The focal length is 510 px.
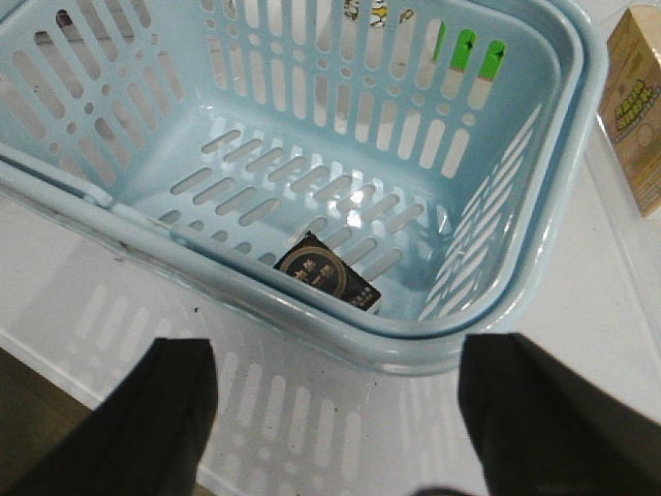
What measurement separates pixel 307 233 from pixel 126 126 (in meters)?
0.162

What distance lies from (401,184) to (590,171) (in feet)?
0.553

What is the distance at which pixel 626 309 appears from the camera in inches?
15.40

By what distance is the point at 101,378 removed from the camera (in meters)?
0.360

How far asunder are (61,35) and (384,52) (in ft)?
0.661

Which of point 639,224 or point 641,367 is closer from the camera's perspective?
point 641,367

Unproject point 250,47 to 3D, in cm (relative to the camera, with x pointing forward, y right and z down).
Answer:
(39.4, -5.9, -14.6)

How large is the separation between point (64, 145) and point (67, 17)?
8.1 centimetres

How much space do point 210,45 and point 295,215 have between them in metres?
0.153

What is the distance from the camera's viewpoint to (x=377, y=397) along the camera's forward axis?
1.171 ft

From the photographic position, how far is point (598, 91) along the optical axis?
246 mm

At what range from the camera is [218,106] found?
46.5cm

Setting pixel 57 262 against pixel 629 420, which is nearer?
pixel 629 420

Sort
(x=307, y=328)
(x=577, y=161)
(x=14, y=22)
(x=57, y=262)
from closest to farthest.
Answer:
(x=307, y=328), (x=577, y=161), (x=14, y=22), (x=57, y=262)

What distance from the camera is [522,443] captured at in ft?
0.269

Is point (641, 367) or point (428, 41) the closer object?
point (428, 41)

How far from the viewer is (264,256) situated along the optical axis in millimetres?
401

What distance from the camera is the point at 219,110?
0.465 m

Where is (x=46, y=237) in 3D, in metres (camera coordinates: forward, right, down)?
(0.410, -0.224, 0.001)

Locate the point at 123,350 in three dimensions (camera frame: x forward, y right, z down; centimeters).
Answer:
(36.9, -14.7, 8.3)

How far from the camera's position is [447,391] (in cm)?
36.0

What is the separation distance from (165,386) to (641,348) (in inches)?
15.33

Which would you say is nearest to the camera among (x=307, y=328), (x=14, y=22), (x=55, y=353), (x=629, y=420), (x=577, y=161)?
(x=629, y=420)
